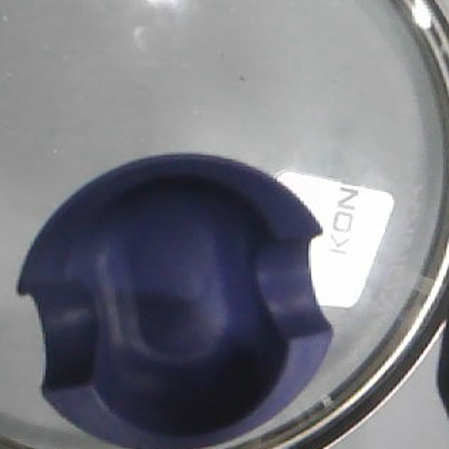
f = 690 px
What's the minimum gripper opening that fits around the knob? 51 millimetres.
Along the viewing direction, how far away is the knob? 134 millimetres.
